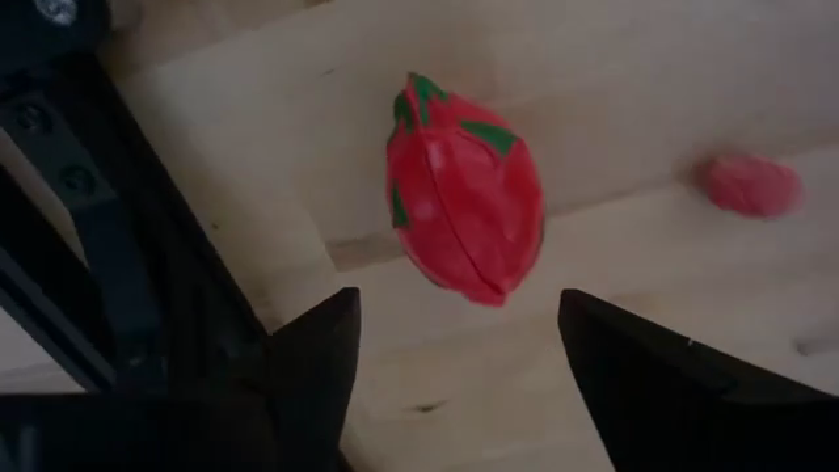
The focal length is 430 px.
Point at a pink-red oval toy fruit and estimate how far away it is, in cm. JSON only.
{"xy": [464, 190], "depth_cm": 10.8}
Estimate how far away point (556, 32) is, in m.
0.129
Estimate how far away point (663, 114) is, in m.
0.143
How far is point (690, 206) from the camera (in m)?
0.160
